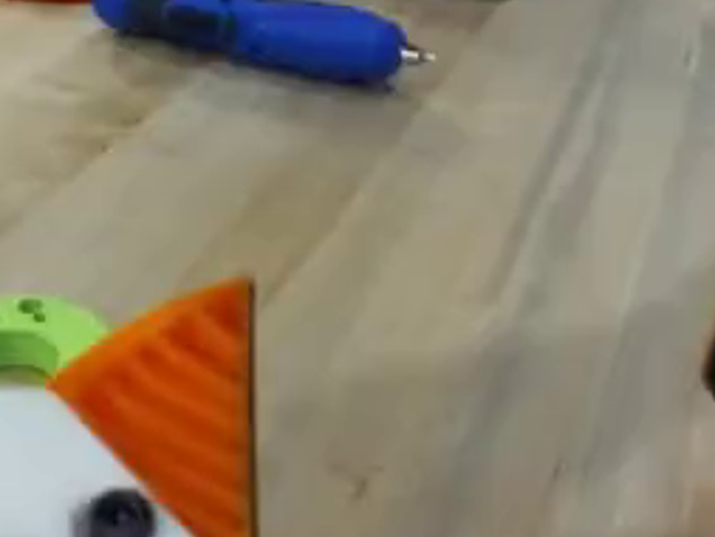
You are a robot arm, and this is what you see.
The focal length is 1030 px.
### Estimate the real-world distance between the spot at x=261, y=524 and the spot at x=125, y=86.
351 mm

### How far off is the spot at x=563, y=179 from whoever took this picture?
582 mm

### Distance from the spot at x=614, y=55 to the spot at x=507, y=349?
345 mm

### Depth reading at the spot at x=125, y=86?
626 mm

### Quick check: how far is the spot at x=563, y=179 from the spot at x=634, y=428?
193 mm

### distance from camera to the spot at x=634, y=428?
425 mm

### Give me the depth of the spot at x=261, y=524.
360 mm

### How far is the spot at x=690, y=29 from where the picture was taken?
781 mm

